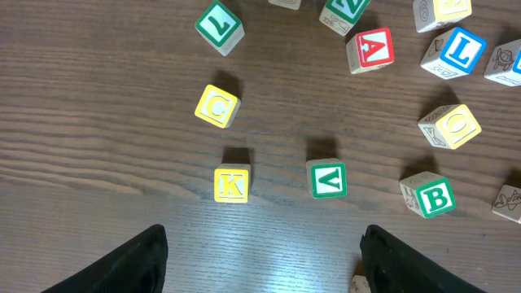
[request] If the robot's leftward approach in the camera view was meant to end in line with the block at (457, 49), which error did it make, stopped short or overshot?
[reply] overshot
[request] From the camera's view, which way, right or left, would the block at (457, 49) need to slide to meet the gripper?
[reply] left
